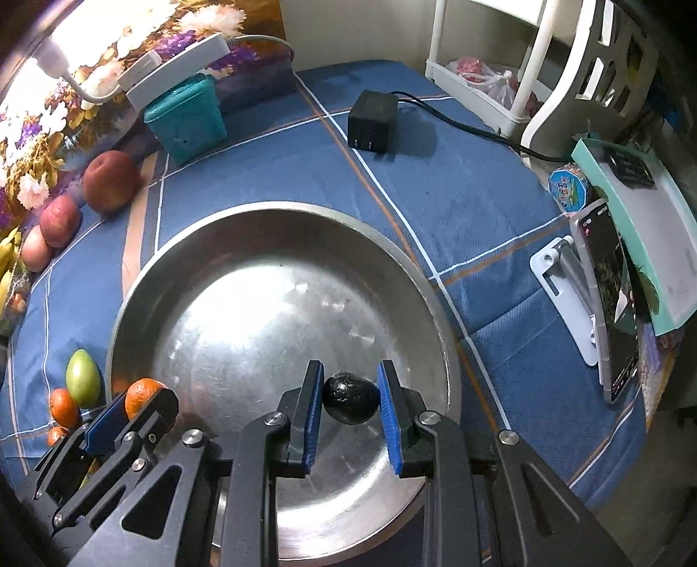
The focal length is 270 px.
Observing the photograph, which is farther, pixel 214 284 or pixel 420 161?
pixel 420 161

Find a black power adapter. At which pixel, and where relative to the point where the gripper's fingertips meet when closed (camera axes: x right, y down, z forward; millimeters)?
[373,121], offset (21, -190, 63)

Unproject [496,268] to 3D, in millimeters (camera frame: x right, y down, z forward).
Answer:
(115, -25, 182)

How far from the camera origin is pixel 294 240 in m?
0.18

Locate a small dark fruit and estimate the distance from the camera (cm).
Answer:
[350, 398], 10.4 cm

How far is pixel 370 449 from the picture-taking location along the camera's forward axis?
0.14 metres

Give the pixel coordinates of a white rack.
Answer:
[536,59]

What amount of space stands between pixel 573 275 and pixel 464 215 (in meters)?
0.11

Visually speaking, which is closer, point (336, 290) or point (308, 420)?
point (308, 420)

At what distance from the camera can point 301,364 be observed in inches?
6.50

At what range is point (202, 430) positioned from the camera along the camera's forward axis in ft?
0.49

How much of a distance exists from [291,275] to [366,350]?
0.238ft

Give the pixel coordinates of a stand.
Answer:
(587,336)

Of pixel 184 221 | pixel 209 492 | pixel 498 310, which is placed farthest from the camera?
pixel 184 221

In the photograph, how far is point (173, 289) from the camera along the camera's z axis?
0.17 m

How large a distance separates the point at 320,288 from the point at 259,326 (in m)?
0.05

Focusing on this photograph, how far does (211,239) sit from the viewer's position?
17.0 cm

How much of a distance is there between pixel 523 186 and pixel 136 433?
0.36m

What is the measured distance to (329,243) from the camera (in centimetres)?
17.0

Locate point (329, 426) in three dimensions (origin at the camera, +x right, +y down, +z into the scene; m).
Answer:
(-0.011, 0.078, 0.151)

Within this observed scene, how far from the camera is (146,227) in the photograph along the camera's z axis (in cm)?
20.1
